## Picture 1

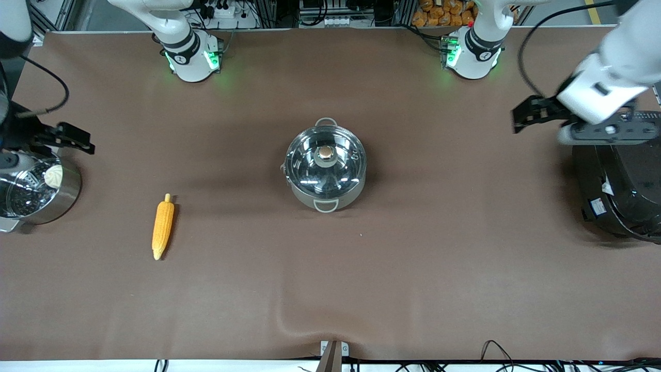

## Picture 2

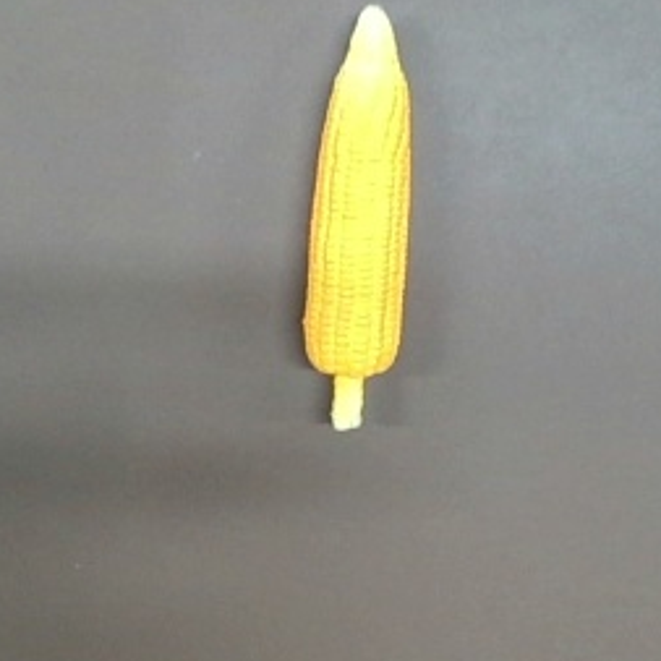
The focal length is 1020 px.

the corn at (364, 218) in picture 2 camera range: 49.0 cm
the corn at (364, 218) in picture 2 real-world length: 21.2 cm
